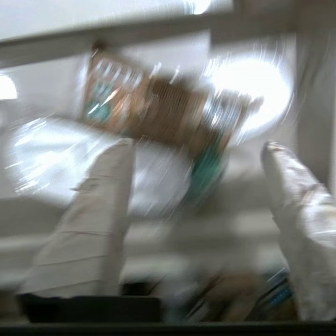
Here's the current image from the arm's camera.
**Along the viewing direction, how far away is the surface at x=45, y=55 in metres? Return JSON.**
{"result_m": 0.481}

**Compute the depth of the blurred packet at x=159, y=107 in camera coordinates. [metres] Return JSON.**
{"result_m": 0.426}

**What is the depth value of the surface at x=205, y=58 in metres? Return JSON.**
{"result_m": 0.469}

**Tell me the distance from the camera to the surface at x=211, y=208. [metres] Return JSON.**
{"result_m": 0.460}

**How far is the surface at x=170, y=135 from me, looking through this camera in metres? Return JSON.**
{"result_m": 0.436}

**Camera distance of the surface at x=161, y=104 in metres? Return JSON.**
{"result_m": 0.424}

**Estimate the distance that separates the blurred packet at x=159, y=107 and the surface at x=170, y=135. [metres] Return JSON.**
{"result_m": 0.043}

